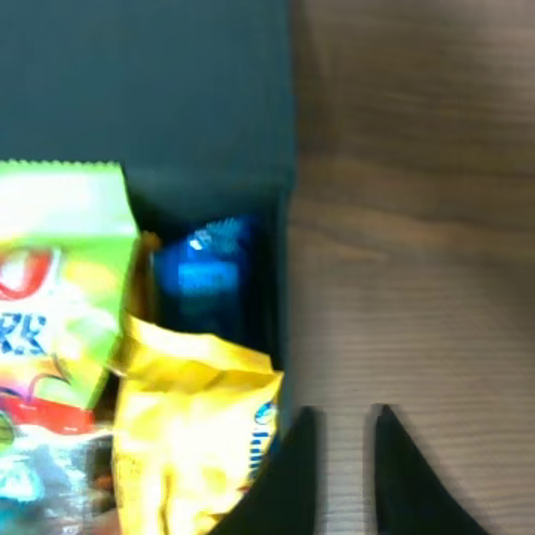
[request] The gummy bag at x=3, y=238: lateral and vertical shift needed to align the TCP, in centimetres? Use a full sentence.
[reply] You point straight at the gummy bag at x=3, y=238 after moving 10.3 centimetres left and 1.8 centimetres up.
[request] The gripper tips — how far from the yellow cracker packet, in centimetres? Use a full sentence.
[reply] The separation between the fingertips and the yellow cracker packet measures 7.1 centimetres.
[request] How far do I need to slide sideways to line up with the box at x=141, y=83, in centimetres? Use a full sentence.
[reply] The lateral move that lines the hand up with the box at x=141, y=83 is 6.2 centimetres left.
[request] Along the gripper's pointing direction, how far is the fingertip plane from the box at x=141, y=83, in centimetres? Use a full sentence.
[reply] The remaining forward travel before the fingers are even with the box at x=141, y=83 is 8.6 centimetres.
[request] From what the wrist cam shows, up or down to be dead-on the box at x=141, y=83? Use a full sentence.
[reply] In the camera picture, the jaws need to travel toward the box at x=141, y=83 by going up.
[request] What's the distance from my viewpoint to the gummy bag at x=3, y=238, in centimetres? Use a full sentence.
[reply] The gummy bag at x=3, y=238 has a depth from the camera of 14.6 centimetres.
